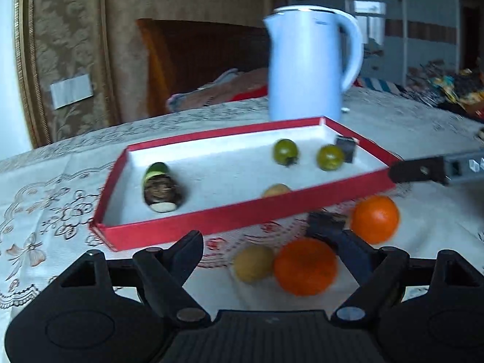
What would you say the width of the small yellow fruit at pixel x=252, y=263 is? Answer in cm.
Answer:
3.2 centimeters
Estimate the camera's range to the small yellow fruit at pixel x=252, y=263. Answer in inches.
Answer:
7.3 inches
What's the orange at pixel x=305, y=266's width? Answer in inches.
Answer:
1.7 inches
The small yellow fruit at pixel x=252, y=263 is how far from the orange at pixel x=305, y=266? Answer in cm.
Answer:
3.9 centimeters
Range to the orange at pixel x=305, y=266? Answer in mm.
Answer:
170 millimeters
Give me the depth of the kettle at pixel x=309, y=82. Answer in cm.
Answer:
47.6 centimeters
